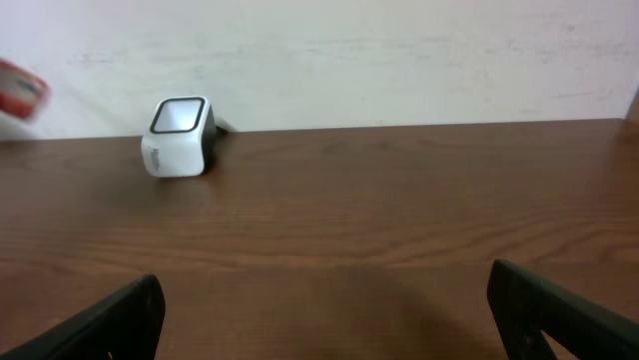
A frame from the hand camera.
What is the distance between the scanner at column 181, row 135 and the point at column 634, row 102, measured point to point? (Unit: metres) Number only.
0.771
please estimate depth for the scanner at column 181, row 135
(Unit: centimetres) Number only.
45.9
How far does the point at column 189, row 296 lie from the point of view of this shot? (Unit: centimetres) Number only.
29.6
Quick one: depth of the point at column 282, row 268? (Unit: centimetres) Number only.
32.1
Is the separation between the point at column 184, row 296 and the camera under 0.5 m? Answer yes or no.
yes
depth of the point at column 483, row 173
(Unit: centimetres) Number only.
45.4
